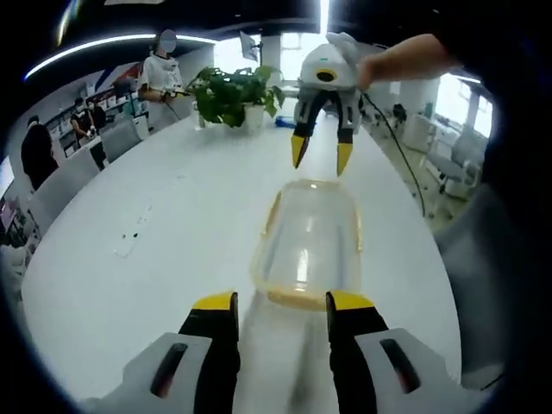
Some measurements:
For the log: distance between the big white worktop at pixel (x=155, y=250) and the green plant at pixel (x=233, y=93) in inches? Roughly 20.9 inches.
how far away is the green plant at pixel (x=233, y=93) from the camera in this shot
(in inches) Looks like 20.4 inches.
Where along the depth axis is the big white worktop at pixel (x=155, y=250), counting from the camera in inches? 9.9 inches.
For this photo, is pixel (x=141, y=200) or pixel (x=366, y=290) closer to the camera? That's pixel (x=366, y=290).
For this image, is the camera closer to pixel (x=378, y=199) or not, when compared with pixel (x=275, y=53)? yes
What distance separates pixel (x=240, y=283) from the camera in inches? The depth is 8.8 inches.
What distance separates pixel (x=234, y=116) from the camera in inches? I'd estimate 23.2 inches.
